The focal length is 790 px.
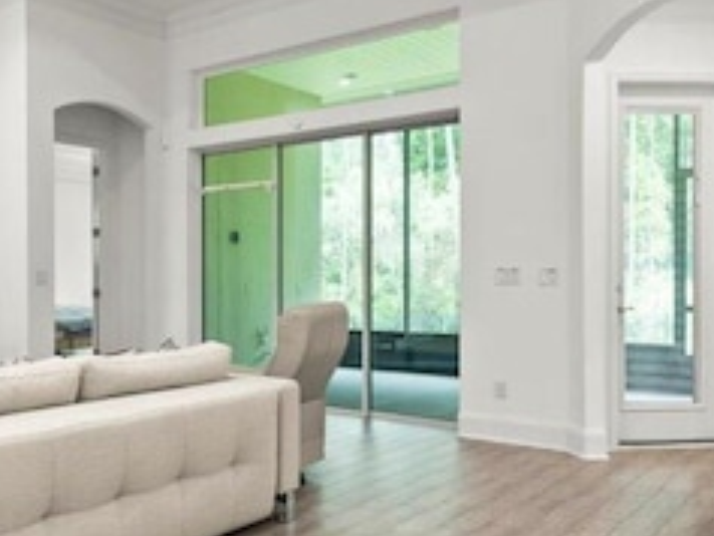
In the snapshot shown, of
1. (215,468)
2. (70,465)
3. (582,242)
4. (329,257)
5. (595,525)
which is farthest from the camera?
(329,257)

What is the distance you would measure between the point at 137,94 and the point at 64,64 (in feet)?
2.87

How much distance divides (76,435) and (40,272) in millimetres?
4015

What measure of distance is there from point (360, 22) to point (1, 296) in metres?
3.67

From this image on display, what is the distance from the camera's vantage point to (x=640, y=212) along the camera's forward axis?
5883 mm

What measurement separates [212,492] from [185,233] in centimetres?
448

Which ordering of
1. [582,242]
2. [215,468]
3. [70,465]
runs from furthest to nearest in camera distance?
[582,242]
[215,468]
[70,465]

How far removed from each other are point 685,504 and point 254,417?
2322mm

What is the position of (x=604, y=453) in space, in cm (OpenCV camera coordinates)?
(144, 116, 540)

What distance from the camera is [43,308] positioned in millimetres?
6175

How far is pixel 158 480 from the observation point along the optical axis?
114 inches

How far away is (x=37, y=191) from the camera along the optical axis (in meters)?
6.05

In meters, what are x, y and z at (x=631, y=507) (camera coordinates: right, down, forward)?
(1.28, 1.19, 4.31)

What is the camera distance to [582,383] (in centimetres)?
542

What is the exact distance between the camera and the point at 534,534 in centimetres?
378

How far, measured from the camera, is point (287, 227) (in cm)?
715

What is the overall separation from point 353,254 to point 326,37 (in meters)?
1.80

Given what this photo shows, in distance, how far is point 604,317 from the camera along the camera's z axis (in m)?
5.47

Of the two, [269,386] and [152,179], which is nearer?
[269,386]

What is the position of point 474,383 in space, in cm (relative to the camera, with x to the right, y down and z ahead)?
(74, 82, 587)

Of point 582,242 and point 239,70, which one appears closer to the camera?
point 582,242

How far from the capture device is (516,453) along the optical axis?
5.43 meters

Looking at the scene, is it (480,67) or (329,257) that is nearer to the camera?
(480,67)
